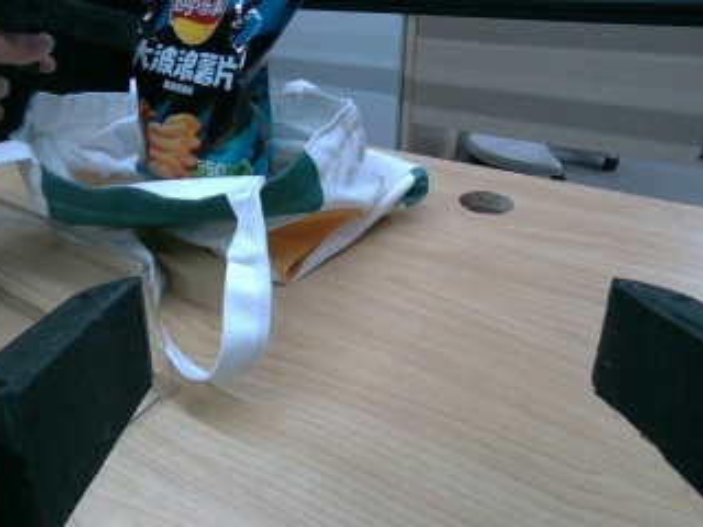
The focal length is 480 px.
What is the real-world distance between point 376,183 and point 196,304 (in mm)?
163

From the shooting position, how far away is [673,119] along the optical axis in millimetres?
1198

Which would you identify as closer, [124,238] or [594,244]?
[124,238]

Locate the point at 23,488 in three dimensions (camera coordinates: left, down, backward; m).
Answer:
(0.041, 0.028, -0.057)

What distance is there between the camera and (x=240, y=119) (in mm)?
349

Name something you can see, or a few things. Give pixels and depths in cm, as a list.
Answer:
- tote bag [326, 165]: 31.8 cm
- chip bag [194, 88]: 34.5 cm

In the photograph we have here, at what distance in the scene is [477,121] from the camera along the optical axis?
1429 millimetres

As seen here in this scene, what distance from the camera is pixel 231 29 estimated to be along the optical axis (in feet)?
1.079

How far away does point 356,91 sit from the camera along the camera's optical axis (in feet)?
5.001

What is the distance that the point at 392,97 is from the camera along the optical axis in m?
1.478

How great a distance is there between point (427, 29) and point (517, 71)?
0.281m

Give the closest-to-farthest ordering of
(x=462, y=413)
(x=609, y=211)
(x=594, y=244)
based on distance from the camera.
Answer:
1. (x=462, y=413)
2. (x=594, y=244)
3. (x=609, y=211)

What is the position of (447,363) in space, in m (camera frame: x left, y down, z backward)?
(-0.055, 0.058, -0.279)

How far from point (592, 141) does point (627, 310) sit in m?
1.401

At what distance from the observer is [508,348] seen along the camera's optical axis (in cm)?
29.0

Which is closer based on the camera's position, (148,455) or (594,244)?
(148,455)

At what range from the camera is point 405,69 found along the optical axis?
4.720 feet

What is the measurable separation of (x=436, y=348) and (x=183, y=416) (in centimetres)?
14.8
